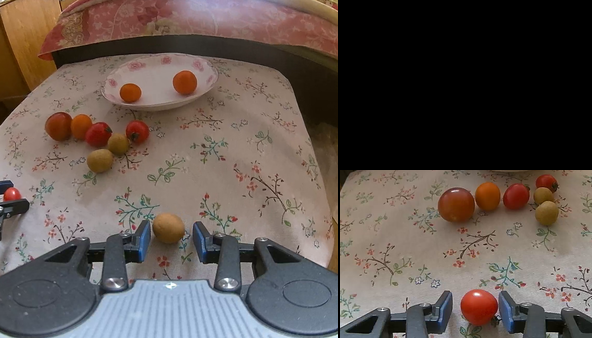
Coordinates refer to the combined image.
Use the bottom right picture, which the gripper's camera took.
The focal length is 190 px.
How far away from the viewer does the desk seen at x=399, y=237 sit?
The z-distance from the camera to the desk seen at x=399, y=237 is 22.8 centimetres.

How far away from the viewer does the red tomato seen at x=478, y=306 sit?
The z-distance from the camera to the red tomato seen at x=478, y=306 is 14.0 centimetres.

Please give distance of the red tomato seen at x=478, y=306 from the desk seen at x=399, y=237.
Between the red tomato seen at x=478, y=306 and the desk seen at x=399, y=237, the distance is 14.3 centimetres.

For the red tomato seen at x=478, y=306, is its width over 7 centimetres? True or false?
False.

